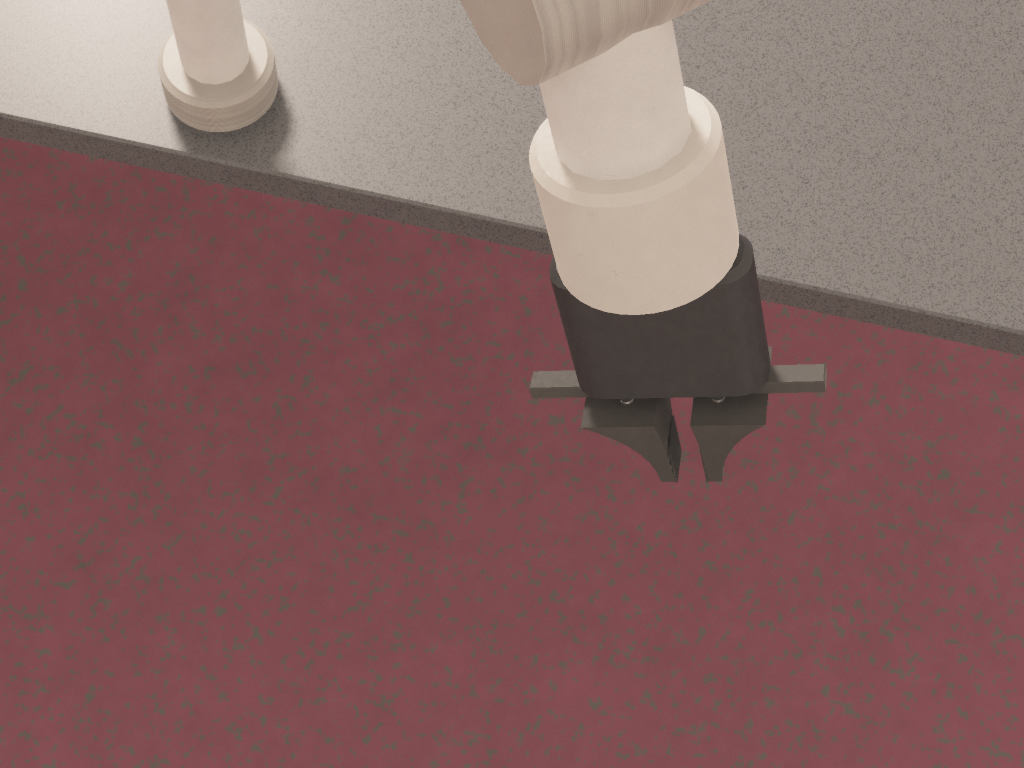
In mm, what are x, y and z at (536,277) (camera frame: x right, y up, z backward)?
(29, 124, -2041)

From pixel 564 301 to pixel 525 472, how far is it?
4.348 ft

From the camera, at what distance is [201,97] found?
1132 millimetres

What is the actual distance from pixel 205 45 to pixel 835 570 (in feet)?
3.42

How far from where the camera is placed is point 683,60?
1.20 meters

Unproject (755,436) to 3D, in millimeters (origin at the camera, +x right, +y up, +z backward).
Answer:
(273, -59, -1956)

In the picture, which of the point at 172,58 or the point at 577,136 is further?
the point at 172,58

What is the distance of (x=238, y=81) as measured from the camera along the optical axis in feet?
3.73

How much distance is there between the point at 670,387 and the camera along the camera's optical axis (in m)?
0.63

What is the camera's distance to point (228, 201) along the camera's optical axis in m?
2.08

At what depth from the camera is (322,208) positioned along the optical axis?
6.810ft

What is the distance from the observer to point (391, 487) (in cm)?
191.9

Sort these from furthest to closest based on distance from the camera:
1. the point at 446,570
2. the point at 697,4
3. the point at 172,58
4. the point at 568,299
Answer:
the point at 446,570
the point at 172,58
the point at 568,299
the point at 697,4

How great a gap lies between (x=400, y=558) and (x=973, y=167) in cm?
90.0

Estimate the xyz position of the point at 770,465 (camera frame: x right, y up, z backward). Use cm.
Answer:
(28.7, -9.1, -194.1)

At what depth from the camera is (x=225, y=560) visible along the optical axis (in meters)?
1.88

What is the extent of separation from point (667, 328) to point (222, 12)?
0.56 m

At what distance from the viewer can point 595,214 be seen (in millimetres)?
551

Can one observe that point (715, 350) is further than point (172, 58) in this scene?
No

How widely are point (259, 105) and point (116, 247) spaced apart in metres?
0.94

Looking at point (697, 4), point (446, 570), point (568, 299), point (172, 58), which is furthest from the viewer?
point (446, 570)

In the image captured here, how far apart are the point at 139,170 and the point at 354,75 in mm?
971

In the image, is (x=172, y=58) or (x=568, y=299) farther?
(x=172, y=58)
